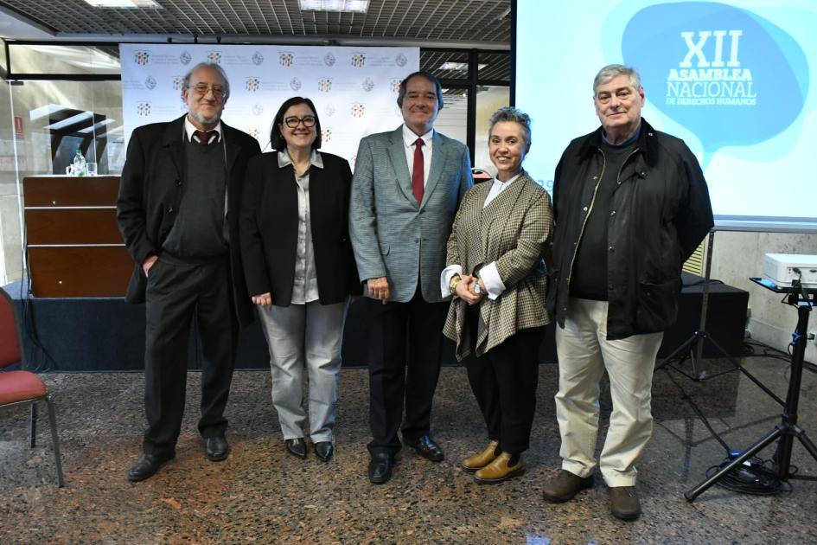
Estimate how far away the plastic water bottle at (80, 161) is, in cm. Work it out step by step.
Edge pixels: (79, 149), (79, 176)
Real size ≈ 20.8 cm
Apparent size = 176 - 149 = 27 px
Focal length ≈ 610 px
Depth = focal length * real size / apparent size = 610 * 20.8 / 27 = 469.9 cm
